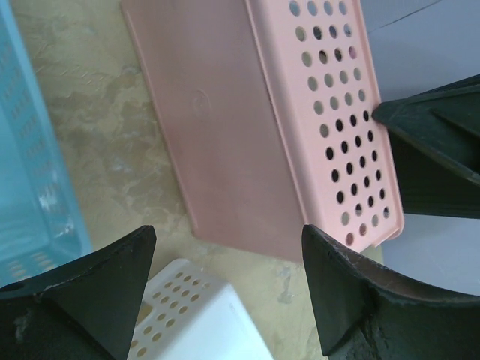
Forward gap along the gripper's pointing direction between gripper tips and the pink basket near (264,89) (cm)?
8 cm.
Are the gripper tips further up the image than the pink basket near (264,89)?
No.
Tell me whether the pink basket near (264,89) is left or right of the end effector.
Right.
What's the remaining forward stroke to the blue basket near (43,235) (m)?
0.05 m.
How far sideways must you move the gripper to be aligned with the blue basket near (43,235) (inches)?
Left: 6 in.
